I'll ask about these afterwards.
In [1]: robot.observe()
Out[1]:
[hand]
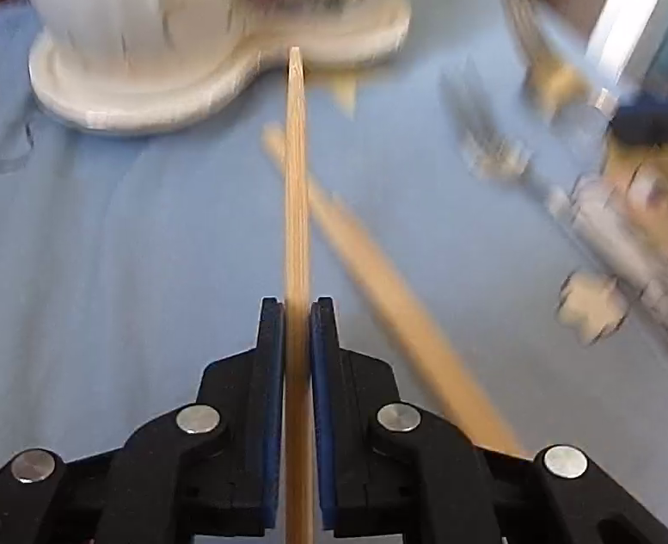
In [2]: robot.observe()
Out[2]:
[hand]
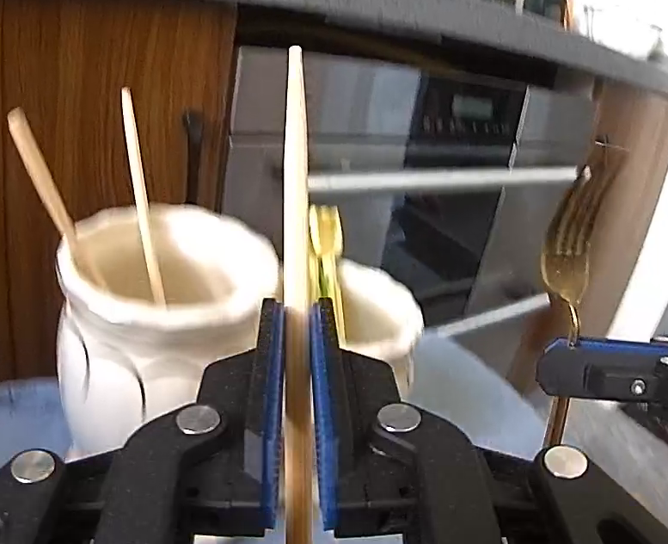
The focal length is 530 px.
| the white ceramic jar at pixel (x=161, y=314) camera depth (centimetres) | 16.3 |
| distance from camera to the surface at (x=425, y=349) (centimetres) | 43.6 |
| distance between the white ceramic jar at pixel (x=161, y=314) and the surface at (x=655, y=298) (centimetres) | 123.7 |
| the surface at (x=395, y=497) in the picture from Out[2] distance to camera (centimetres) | 7.3 |
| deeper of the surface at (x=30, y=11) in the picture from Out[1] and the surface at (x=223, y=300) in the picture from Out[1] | surface at (x=30, y=11) in the picture from Out[1] |
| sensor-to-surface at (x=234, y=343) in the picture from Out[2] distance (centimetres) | 18.2 |
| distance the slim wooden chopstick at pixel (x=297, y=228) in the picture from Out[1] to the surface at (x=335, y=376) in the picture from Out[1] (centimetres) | 6.7 |
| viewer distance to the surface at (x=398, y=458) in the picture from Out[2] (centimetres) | 8.0 |
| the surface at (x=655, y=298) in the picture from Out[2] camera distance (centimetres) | 109.0 |
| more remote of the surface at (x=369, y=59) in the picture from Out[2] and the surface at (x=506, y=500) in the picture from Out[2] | surface at (x=369, y=59) in the picture from Out[2] |
